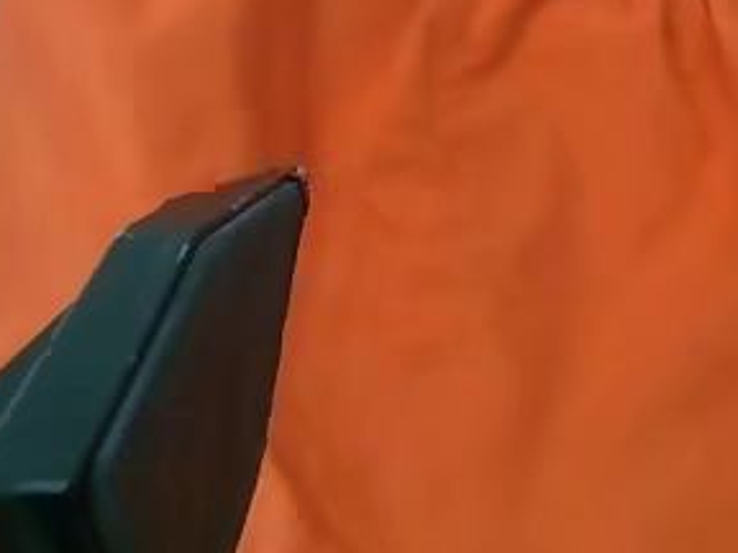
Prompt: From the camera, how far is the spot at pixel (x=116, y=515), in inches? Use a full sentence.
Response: From where the picture was taken, the spot at pixel (x=116, y=515) is about 2.7 in away.

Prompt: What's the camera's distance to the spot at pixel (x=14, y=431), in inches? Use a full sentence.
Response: The photo places the spot at pixel (x=14, y=431) at a depth of 2.7 in.

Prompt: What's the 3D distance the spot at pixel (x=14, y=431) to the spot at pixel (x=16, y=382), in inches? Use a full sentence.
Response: The estimated distance from the spot at pixel (x=16, y=382) to the spot at pixel (x=14, y=431) is 0.2 in.

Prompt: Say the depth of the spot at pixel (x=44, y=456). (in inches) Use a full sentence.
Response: From the lens, the spot at pixel (x=44, y=456) is about 2.6 in away.

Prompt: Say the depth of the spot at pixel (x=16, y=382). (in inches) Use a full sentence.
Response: In camera coordinates, the spot at pixel (x=16, y=382) has a depth of 2.8 in.

